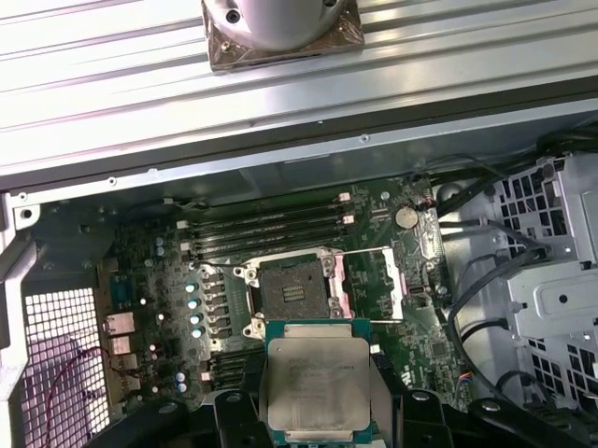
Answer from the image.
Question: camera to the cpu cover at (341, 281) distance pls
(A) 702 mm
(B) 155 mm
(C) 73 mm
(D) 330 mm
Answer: D

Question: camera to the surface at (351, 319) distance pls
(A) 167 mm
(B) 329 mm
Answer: A

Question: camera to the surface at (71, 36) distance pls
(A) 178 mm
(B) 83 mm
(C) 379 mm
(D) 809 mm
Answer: C

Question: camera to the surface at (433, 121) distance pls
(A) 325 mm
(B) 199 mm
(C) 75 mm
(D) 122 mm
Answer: B

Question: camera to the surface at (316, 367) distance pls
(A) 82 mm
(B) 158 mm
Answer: B

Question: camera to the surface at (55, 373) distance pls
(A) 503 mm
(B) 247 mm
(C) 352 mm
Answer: B

